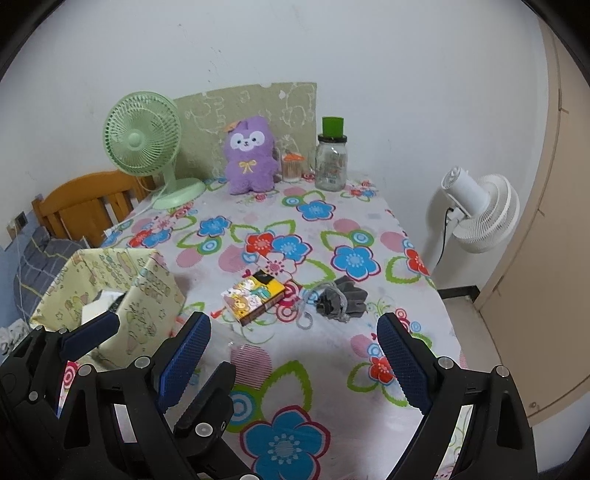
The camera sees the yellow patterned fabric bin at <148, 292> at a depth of 21.4 centimeters.
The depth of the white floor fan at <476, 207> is 51.6 centimeters.
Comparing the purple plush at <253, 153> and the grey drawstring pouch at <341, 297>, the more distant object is the purple plush.
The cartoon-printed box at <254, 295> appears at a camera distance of 28.0 centimeters.
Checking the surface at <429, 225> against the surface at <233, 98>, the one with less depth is the surface at <233, 98>.
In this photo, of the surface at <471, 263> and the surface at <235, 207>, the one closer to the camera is the surface at <235, 207>.
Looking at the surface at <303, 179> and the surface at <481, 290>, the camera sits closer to the surface at <303, 179>.
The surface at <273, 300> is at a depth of 28.7 centimeters.
